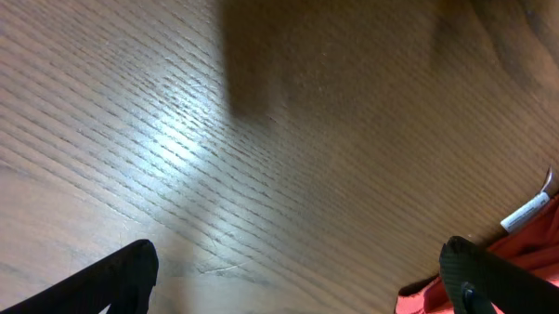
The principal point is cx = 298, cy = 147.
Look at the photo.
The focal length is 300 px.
Input: From the gripper's fingertips, what is the position of the white label, in metres? Axes: x right, y down, z forward.
Output: (0.143, 0.011, 0.095)
